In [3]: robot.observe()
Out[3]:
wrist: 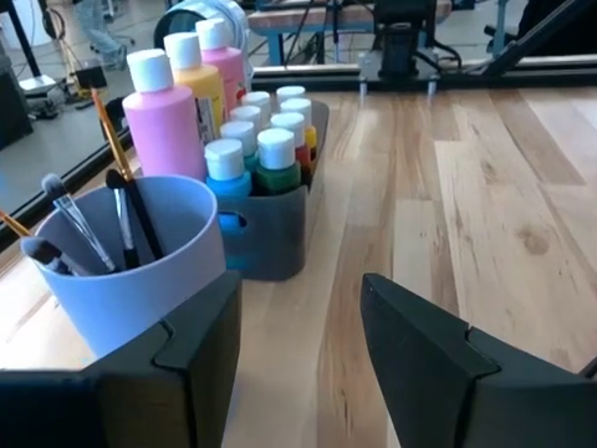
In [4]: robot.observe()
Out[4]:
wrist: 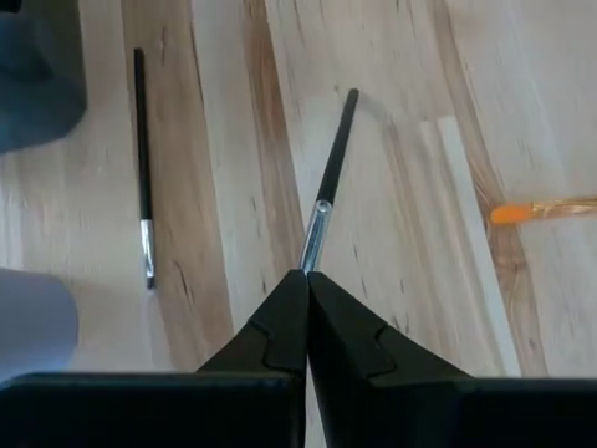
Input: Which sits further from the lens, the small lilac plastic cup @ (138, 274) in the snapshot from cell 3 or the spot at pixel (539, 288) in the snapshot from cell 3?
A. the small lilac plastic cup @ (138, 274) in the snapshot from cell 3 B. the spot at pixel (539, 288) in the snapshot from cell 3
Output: B
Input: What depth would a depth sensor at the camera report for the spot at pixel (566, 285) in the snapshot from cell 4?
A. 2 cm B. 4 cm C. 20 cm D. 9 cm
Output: C
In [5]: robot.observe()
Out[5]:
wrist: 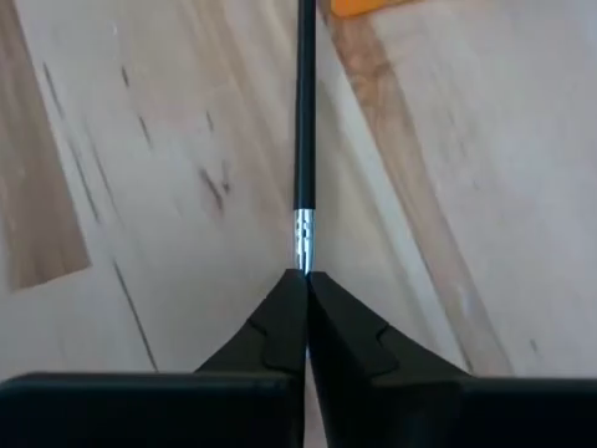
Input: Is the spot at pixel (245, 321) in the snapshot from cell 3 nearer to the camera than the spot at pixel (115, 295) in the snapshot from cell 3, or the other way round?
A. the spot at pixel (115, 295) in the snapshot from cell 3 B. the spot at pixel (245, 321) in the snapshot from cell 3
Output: A
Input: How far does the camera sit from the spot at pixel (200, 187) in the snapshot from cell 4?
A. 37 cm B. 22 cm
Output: B
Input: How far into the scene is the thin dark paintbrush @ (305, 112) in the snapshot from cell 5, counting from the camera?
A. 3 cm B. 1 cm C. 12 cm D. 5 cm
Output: C
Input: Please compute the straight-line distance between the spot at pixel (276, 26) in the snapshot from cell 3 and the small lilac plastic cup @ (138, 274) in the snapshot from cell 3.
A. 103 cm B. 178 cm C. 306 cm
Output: B
